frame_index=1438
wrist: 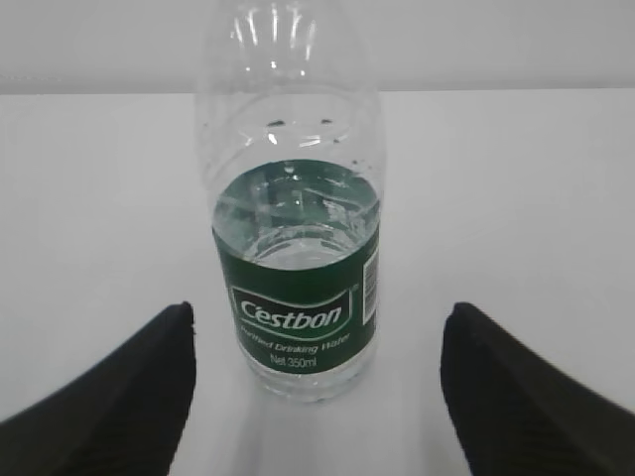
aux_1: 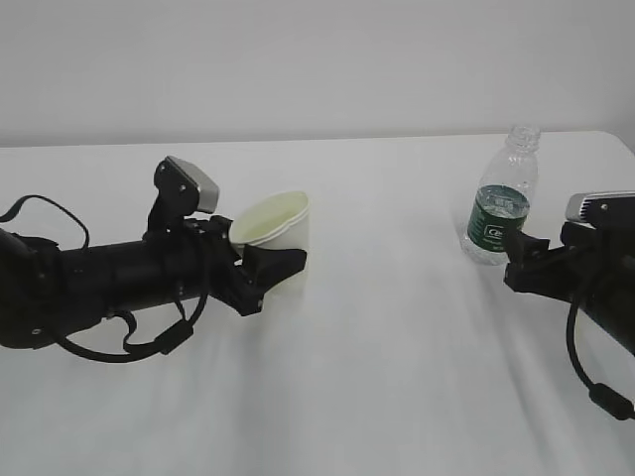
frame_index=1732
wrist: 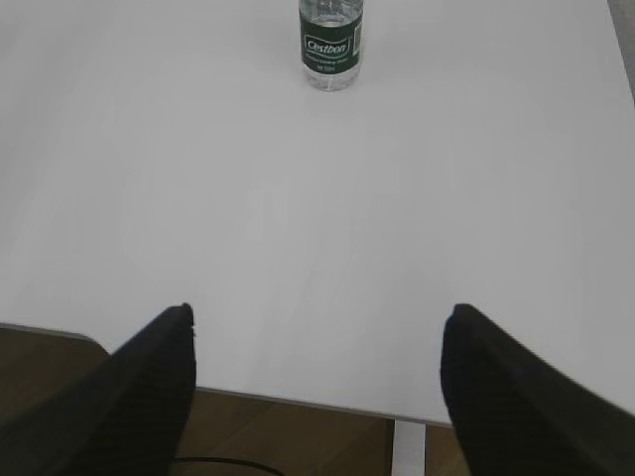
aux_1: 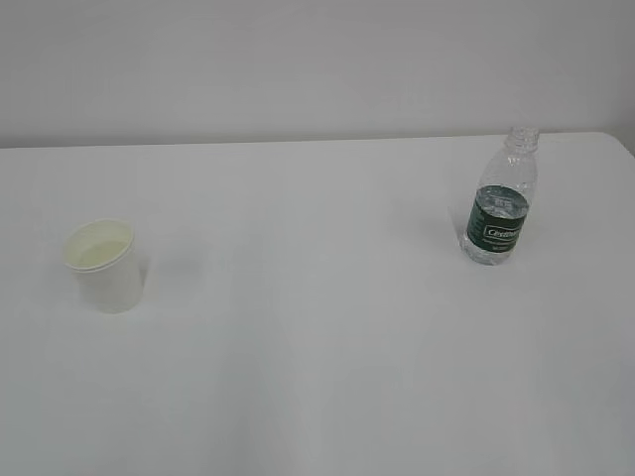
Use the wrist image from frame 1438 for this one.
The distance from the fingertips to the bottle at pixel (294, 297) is 3.3 cm.
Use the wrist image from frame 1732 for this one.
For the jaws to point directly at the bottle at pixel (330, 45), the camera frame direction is up.
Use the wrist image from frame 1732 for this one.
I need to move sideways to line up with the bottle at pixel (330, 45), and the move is 2.0 cm right.
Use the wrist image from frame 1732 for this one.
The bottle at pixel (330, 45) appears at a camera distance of 43.5 cm.
